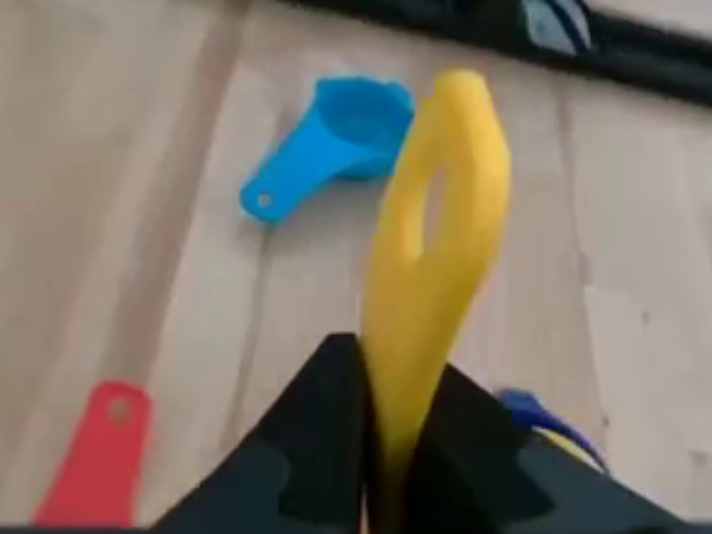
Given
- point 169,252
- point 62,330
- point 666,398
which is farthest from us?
point 666,398

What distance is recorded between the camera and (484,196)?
7.1 cm

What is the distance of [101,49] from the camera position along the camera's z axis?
493mm

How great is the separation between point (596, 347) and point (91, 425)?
0.274m

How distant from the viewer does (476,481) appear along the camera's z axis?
67mm

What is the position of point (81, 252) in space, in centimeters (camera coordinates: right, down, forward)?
(-14.3, -0.8, 39.8)

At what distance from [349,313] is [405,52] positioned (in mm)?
242

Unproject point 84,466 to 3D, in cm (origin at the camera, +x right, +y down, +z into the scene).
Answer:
(-11.6, 8.5, 32.8)

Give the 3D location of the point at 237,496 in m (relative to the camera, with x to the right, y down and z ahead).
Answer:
(-0.009, 0.018, 0.062)

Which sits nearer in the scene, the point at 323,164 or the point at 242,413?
the point at 242,413

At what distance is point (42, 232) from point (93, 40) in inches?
6.48

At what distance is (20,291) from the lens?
14.74 inches

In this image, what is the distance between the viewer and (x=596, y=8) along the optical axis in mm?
660

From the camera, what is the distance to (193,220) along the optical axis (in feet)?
1.414

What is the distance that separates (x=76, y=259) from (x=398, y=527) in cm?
34.3

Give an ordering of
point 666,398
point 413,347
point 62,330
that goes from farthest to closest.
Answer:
1. point 666,398
2. point 62,330
3. point 413,347

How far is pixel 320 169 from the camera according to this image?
437 millimetres

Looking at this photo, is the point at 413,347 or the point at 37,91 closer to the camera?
the point at 413,347

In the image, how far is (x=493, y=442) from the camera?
0.075m

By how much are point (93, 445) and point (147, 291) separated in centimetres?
9.0

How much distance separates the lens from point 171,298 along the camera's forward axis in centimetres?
39.7

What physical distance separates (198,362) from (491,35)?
1.160 feet

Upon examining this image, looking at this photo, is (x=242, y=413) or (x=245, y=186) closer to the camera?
(x=242, y=413)
